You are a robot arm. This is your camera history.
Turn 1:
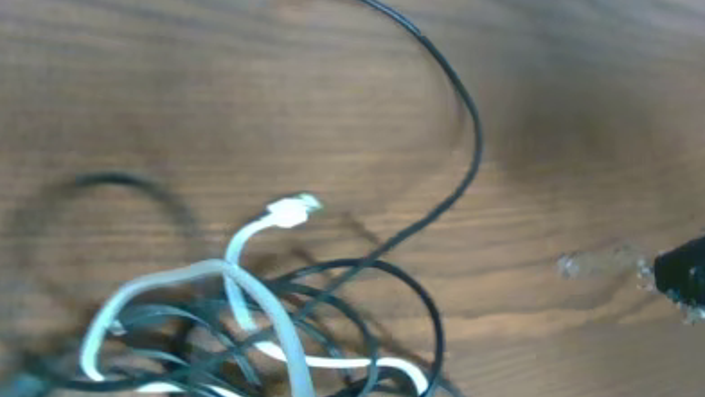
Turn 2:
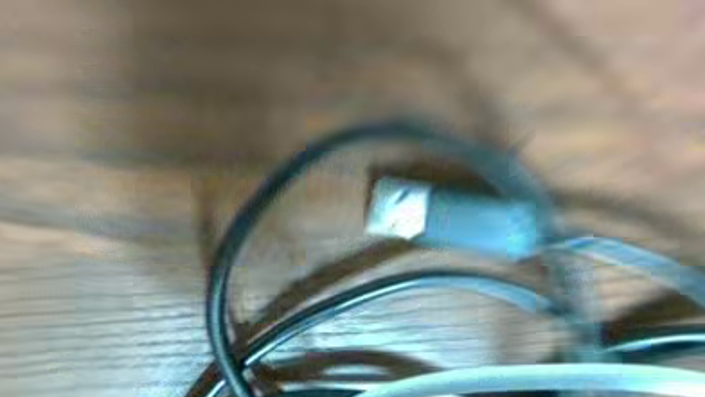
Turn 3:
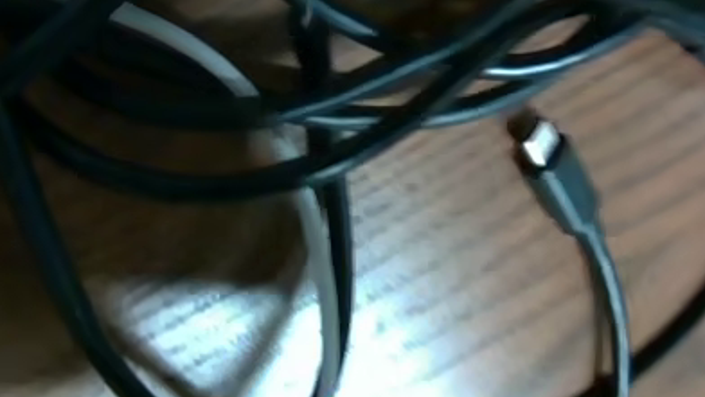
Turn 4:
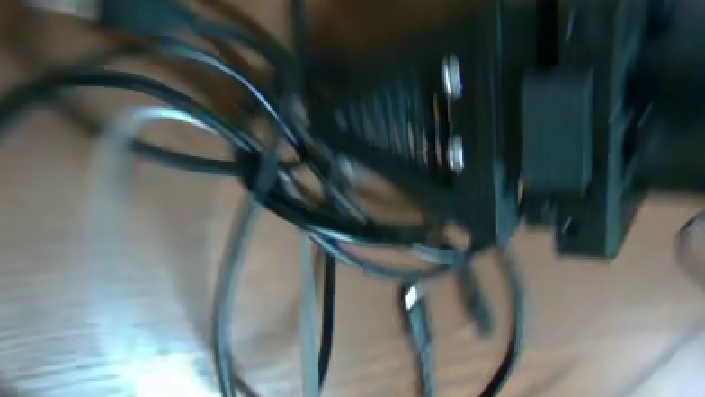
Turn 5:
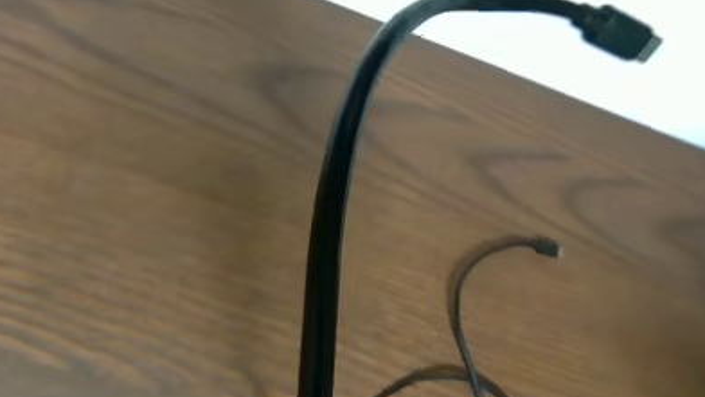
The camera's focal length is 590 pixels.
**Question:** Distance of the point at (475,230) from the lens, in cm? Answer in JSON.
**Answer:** {"answer_cm": 49.9}

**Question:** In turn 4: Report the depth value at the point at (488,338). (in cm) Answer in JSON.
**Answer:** {"answer_cm": 28.7}

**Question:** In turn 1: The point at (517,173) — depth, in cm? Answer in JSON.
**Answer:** {"answer_cm": 41.5}

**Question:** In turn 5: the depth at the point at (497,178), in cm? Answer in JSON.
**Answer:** {"answer_cm": 52.4}

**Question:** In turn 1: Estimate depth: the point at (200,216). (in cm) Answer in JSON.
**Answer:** {"answer_cm": 30.8}

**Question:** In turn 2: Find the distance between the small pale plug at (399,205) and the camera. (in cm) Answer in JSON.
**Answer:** {"answer_cm": 15.2}

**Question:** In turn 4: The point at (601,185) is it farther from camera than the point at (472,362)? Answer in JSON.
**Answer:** {"answer": false}

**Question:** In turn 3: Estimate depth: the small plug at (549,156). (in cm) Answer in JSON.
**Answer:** {"answer_cm": 12.9}

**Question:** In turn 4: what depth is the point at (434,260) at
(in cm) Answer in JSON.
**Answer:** {"answer_cm": 26.4}

